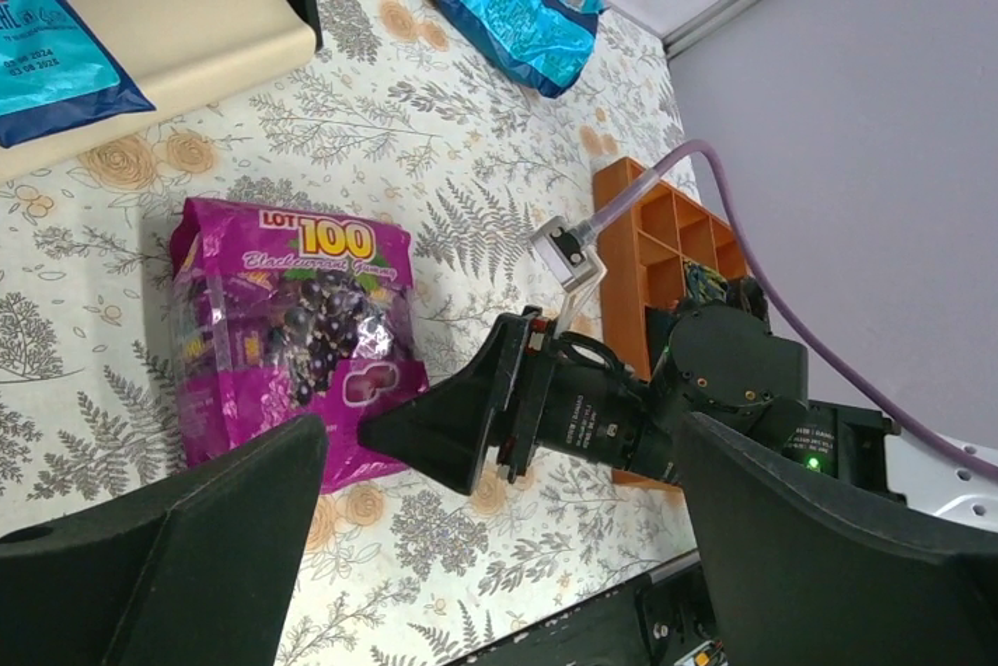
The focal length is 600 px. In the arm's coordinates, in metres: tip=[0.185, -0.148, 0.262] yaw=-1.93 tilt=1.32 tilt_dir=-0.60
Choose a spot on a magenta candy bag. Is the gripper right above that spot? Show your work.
Magenta candy bag: at (292, 279)
Where the gripper would land: (187, 494)
Offset right in the picture: about 0.015 m
Offset up in the picture: about 0.111 m
Picture right, in the arm's axes = (cos(yaw), sin(yaw)) = (cos(-1.93), sin(-1.93)) = (-0.352, -0.936)
Picture up, in the arm's axes = (-sin(yaw), cos(yaw)) = (0.936, -0.352)
Move = offset right * picture right + offset up * picture up = 0.015 * (-0.352, -0.936) + 0.111 * (0.936, -0.352) = (0.099, -0.053) m
Target = tip + move = (0.185, -0.148) + (0.099, -0.053) = (0.284, -0.201) m
Distance to move = sqrt(0.099^2 + (-0.053)^2) = 0.112 m
Lined up (within 0.02 m)? 0.112 >= 0.02, so no
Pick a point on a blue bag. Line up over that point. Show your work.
Blue bag: at (11, 52)
Where the gripper would land: (187, 494)
Offset right in the picture: about -0.122 m
Offset up in the picture: about 0.174 m
Picture right, in the arm's axes = (cos(yaw), sin(yaw)) = (cos(-1.93), sin(-1.93)) = (-0.352, -0.936)
Picture up, in the arm's axes = (-sin(yaw), cos(yaw)) = (0.936, -0.352)
Move = offset right * picture right + offset up * picture up = -0.122 * (-0.352, -0.936) + 0.174 * (0.936, -0.352) = (0.206, 0.053) m
Target = tip + move = (0.185, -0.148) + (0.206, 0.053) = (0.391, -0.095) m
Distance to move = sqrt(0.206^2 + 0.053^2) = 0.213 m
Lined up before the move (within 0.02 m)? 0.213 >= 0.02, so no
